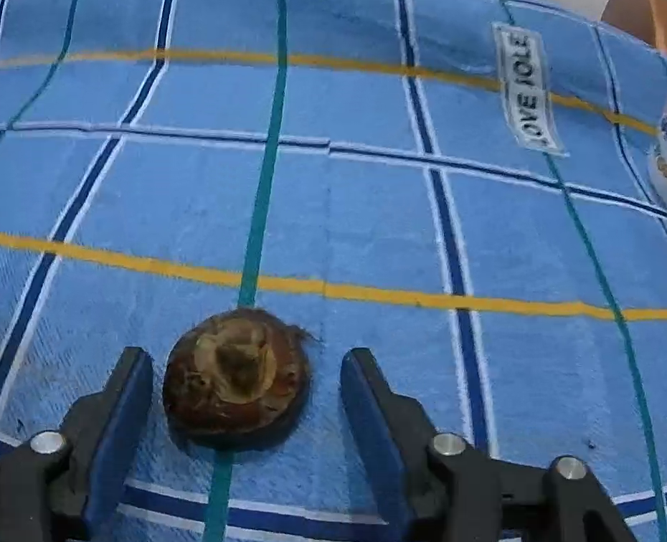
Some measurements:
**Question:** how far apart the spot at pixel [457, 325] and the spot at pixel [45, 322]
Answer in meters. Just the number.
**Answer:** 0.141

**Question:** How far does the spot at pixel [517, 305] sit from the spot at pixel [375, 431], in meters? Just the number.
**Answer:** 0.088

**Question:** which of the spot at pixel [559, 109] and the spot at pixel [375, 431] does the camera see from farther away
**Answer:** spot at pixel [559, 109]

**Question:** Can you measure the spot at pixel [62, 264] to the spot at pixel [364, 123], in meters? Just the number.
**Answer:** 0.156

**Question:** the depth at the spot at pixel [457, 325], in meters? Just the number.
**Answer:** 0.148

**Question:** quick check: the spot at pixel [517, 305] or the spot at pixel [45, 322] closer to cam?
**Answer:** spot at pixel [45, 322]

**Question:** Give me the depth of the spot at pixel [62, 264]. Answer in meters. Just the number.
**Answer:** 0.140

